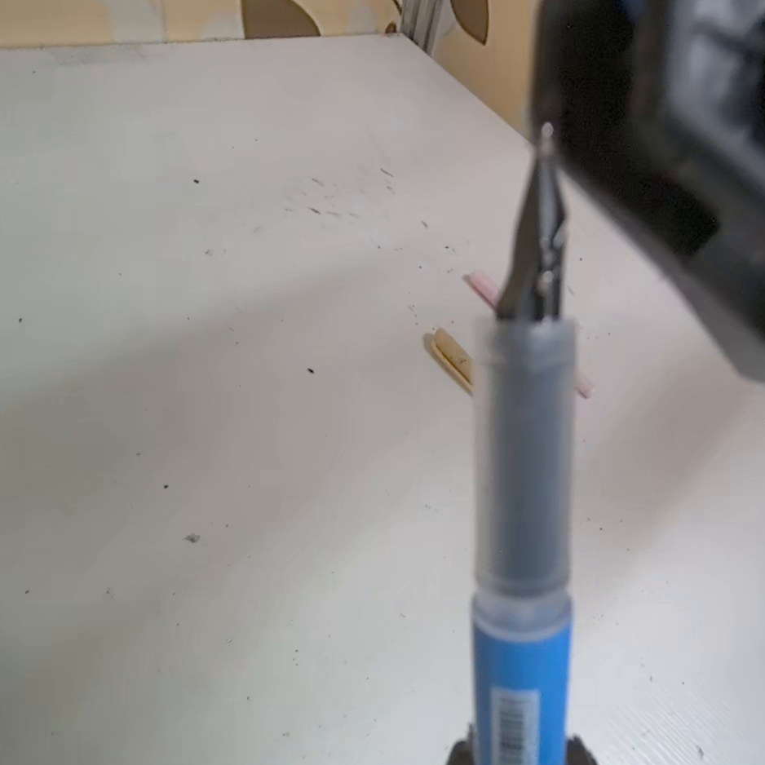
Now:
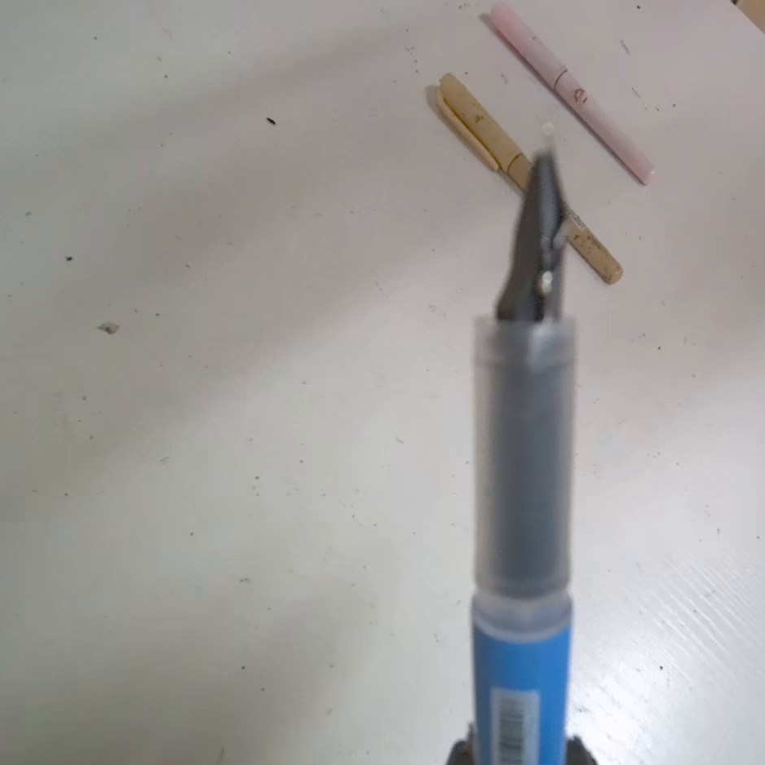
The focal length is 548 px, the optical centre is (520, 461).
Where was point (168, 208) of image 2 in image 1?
[236, 442]
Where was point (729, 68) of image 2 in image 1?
[651, 300]
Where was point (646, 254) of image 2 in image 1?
[589, 454]
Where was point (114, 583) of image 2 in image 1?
[191, 740]
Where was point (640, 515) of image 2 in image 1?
[588, 669]
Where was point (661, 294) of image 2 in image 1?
[601, 485]
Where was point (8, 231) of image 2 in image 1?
[124, 468]
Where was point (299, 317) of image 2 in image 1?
[329, 521]
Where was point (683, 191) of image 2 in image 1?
[617, 401]
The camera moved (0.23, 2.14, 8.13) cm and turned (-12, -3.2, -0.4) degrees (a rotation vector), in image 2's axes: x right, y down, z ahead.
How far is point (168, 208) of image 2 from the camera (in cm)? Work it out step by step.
In image 1: (236, 442)
Lens distortion: small, but non-square pixels can throw off triangulation
Depth by eye ≈ 22.0 cm
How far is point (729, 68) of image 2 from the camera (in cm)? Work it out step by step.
In image 1: (651, 300)
Lens distortion: small, but non-square pixels can throw off triangulation
Depth by eye ≈ 42.4 cm
